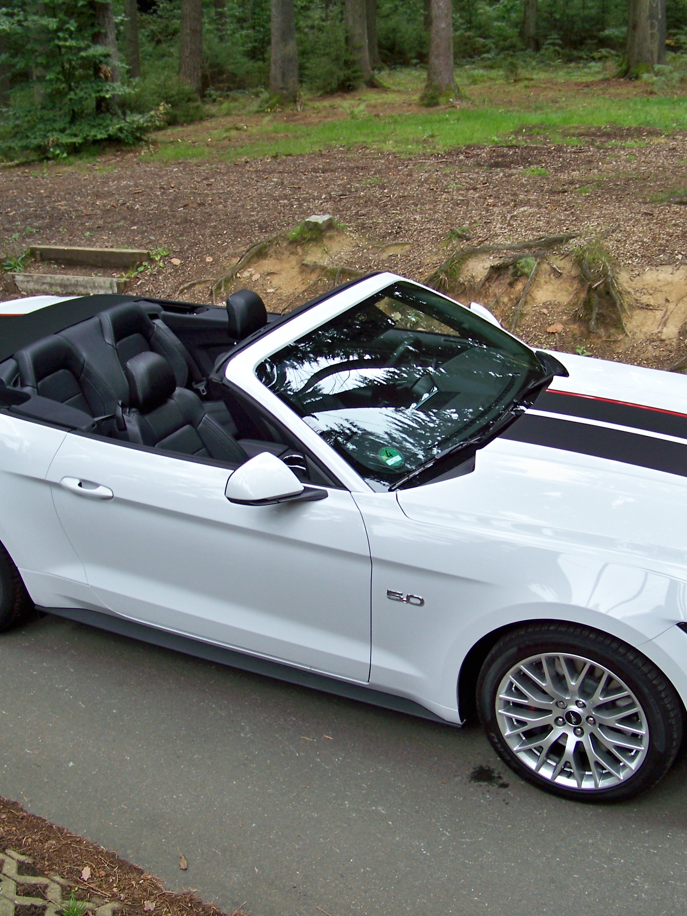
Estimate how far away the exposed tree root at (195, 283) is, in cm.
854.4
